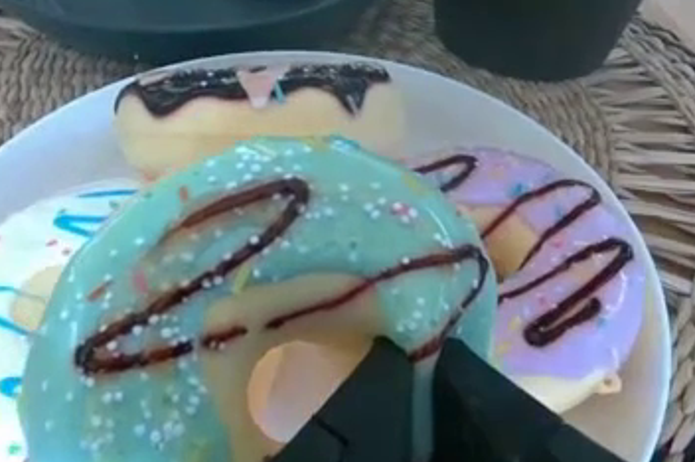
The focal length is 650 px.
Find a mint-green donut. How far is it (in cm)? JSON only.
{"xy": [293, 243], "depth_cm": 10.3}
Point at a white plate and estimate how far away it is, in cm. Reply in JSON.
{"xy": [60, 154], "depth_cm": 20.2}
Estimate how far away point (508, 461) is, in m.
0.07
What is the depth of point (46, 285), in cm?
15.0
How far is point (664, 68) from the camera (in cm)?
28.9
